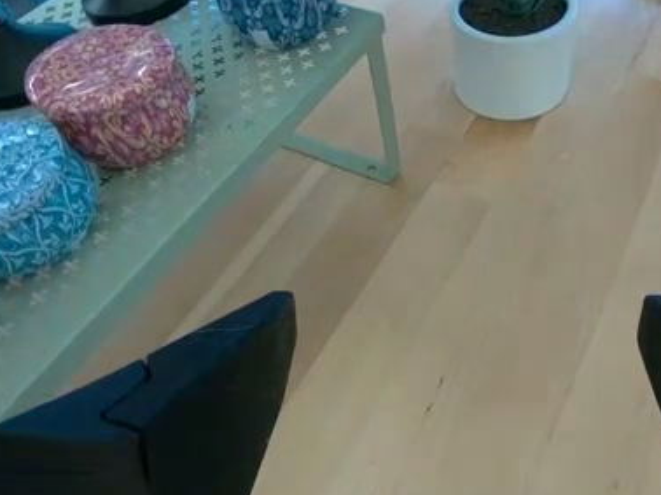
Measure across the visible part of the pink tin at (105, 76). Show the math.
True size ≈ 6.6 cm
Edges: (69, 37), (170, 148)
Size in pixels = sqrt((170 - 69)^2 + (148 - 37)^2) = 150 px
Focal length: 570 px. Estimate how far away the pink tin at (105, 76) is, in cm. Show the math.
Depth = focal length * true size / size in pixels = 570 * 6.6 / 150 = 25.1 cm
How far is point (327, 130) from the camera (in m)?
0.464
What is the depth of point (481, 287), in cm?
36.0
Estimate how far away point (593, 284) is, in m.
0.354
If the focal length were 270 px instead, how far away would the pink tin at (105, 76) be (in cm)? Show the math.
Depth = focal length * true size / size in pixels = 270 * 6.6 / 150 = 11.9 cm
